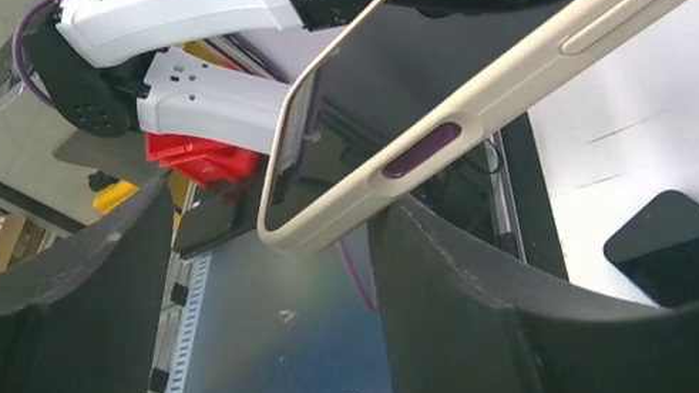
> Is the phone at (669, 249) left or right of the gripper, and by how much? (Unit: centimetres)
It's 27.5 centimetres to the right.
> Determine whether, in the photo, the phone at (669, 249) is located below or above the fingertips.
The phone at (669, 249) appears below the fingertips in the photo.
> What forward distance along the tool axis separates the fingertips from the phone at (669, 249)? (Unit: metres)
0.093 metres along the approach axis.
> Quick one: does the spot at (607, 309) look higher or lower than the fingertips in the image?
The spot at (607, 309) is lower in the image.
